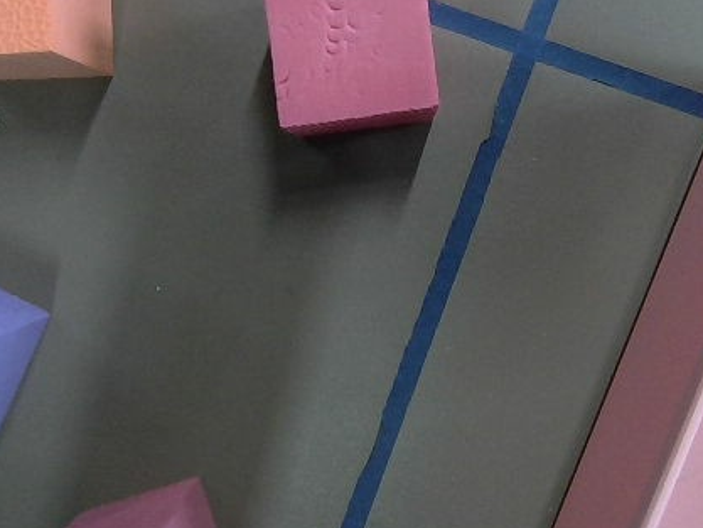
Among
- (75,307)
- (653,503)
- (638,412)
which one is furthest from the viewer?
(75,307)

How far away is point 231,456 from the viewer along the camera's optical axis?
0.361 m

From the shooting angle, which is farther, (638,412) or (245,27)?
(245,27)

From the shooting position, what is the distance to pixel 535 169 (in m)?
0.338

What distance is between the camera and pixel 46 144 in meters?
0.352

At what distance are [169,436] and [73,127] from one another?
0.146 m

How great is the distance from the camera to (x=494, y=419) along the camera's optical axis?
350mm

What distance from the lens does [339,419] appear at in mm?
356

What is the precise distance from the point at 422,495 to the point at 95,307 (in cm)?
17.0

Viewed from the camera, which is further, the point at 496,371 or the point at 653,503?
the point at 496,371

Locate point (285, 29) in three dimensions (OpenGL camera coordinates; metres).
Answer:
(-0.024, 0.087, -0.284)

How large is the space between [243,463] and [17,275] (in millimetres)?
133

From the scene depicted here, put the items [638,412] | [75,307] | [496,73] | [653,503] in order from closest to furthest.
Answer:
[653,503], [638,412], [496,73], [75,307]

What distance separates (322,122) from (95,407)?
0.577 feet

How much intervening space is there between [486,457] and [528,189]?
0.121 m

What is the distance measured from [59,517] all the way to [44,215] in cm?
13.9

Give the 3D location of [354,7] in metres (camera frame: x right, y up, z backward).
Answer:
(0.001, 0.094, -0.281)

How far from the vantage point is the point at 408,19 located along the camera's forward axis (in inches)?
11.01

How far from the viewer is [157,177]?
0.350 m

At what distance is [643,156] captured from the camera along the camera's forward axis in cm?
33.4

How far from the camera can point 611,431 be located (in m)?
0.320

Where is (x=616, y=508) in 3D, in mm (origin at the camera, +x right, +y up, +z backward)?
(94, -87, -281)

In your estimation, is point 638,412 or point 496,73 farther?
point 496,73
